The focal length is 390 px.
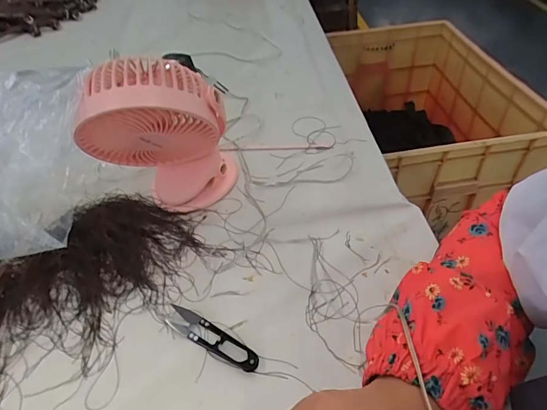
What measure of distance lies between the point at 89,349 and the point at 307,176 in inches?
11.98

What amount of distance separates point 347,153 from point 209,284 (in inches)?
9.72

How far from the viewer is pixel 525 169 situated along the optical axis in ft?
3.50

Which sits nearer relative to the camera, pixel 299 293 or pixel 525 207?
pixel 525 207

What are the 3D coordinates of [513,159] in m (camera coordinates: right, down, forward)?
(0.648, -0.121, 1.038)

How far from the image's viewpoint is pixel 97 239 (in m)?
0.41

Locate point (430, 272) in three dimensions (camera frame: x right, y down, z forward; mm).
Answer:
(128, 56, 316)

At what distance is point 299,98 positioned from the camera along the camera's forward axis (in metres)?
0.61

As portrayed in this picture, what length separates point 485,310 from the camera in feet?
0.91

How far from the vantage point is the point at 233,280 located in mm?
409

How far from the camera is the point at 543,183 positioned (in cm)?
31.5

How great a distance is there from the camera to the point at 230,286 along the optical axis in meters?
0.40

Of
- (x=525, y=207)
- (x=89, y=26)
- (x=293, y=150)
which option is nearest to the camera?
(x=525, y=207)

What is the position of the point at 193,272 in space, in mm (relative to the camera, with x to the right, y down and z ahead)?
(-85, 72, 417)

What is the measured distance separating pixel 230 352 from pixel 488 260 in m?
0.24

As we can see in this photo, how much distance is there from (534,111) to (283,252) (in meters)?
1.02

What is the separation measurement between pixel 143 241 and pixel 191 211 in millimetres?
65

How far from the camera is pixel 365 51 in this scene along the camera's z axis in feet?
4.69

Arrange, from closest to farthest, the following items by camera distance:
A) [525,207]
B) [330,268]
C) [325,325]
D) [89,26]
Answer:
[525,207] < [325,325] < [330,268] < [89,26]

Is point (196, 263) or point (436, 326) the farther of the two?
point (196, 263)

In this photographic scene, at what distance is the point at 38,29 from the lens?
34.25 inches

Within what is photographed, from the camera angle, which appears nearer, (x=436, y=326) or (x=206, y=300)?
(x=436, y=326)

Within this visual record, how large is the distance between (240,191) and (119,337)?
0.21 m
